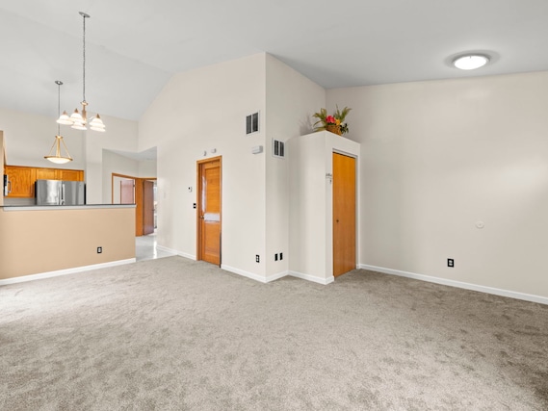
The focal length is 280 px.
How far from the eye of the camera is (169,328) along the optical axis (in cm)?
257

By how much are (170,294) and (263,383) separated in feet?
6.92

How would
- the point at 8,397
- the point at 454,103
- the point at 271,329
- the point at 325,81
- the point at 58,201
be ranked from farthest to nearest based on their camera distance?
the point at 58,201 > the point at 325,81 > the point at 454,103 > the point at 271,329 > the point at 8,397

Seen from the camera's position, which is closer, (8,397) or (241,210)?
(8,397)

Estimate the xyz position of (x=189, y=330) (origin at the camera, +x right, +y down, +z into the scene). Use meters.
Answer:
(-0.79, 1.16, 2.54)

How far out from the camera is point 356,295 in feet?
11.6

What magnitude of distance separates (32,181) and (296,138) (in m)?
6.84

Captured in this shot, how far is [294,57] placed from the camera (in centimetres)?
399

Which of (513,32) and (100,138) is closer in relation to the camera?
(513,32)

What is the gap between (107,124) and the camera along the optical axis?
7352 millimetres

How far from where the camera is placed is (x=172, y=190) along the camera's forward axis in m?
6.18

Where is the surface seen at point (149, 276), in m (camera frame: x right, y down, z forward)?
(-1.96, 1.12, 4.31)

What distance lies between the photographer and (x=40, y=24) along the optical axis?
431 centimetres

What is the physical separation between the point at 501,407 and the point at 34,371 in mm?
3037

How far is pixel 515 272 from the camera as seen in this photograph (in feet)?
11.5

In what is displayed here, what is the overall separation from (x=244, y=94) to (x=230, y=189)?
4.99 ft

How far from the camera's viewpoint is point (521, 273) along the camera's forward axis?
3464 mm

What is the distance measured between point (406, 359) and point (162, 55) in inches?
213

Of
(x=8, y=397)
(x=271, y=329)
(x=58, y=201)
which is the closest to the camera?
(x=8, y=397)

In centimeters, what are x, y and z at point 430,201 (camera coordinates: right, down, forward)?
(231, -6, 411)

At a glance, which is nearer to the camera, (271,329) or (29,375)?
(29,375)

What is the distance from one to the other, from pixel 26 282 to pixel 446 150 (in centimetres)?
636

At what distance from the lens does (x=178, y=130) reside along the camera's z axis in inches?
233
